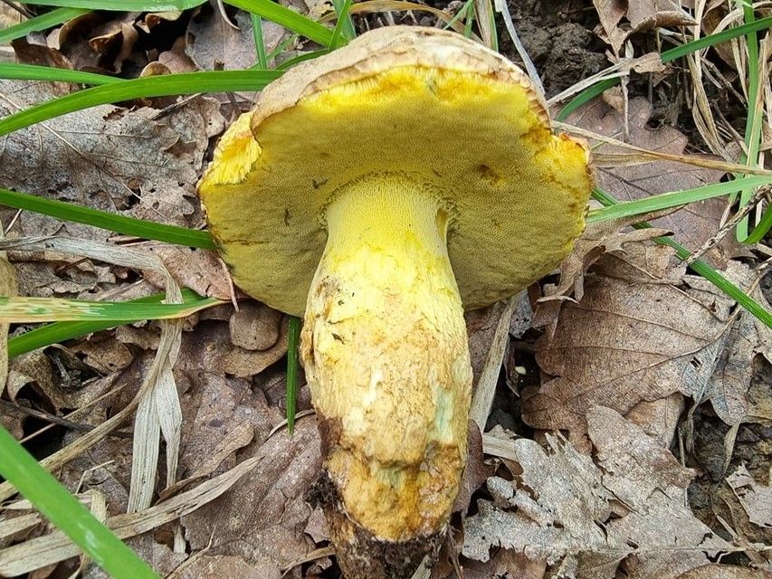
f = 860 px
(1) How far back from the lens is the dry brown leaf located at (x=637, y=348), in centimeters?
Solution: 19 cm
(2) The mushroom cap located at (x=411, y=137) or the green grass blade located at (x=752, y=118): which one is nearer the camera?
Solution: The mushroom cap
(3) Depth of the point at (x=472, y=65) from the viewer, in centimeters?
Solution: 14 cm
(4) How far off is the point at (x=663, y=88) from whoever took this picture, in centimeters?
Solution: 24 cm
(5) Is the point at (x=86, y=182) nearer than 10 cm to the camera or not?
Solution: No
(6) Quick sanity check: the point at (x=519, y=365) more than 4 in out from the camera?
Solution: Yes
